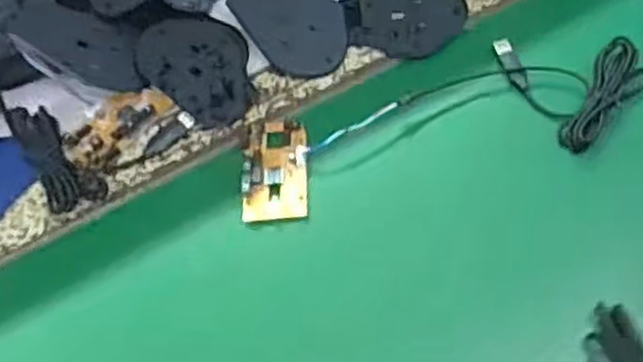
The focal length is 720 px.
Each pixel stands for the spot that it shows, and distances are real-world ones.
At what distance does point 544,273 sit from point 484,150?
0.102 m

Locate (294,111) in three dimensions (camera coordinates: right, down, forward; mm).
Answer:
(-20, -54, 568)

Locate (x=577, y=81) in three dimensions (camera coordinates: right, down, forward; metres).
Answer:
(0.199, -0.077, 0.536)

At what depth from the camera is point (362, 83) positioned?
0.574 meters

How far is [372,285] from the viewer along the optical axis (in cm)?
50.3

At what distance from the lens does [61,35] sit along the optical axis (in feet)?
1.978

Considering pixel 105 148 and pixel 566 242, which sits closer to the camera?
pixel 566 242

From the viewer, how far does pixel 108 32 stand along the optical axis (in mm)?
614

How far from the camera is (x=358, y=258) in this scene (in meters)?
0.511

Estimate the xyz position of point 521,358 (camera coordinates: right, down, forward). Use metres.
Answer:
(0.128, 0.113, 0.458)

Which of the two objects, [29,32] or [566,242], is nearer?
[566,242]

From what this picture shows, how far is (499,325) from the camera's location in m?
0.469

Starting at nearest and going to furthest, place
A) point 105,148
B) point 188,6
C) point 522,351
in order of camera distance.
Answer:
point 522,351 < point 105,148 < point 188,6

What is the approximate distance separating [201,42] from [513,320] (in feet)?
1.091

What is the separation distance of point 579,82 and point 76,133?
38.5cm

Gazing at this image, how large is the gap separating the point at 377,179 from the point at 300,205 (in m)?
0.057

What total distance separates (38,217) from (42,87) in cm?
10.4

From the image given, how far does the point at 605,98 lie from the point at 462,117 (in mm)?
110

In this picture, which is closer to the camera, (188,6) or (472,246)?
(472,246)

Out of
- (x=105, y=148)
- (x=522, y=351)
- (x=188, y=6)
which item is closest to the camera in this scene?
(x=522, y=351)

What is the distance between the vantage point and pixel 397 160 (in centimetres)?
53.2

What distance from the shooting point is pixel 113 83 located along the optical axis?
592 millimetres

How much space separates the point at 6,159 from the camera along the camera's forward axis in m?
0.589
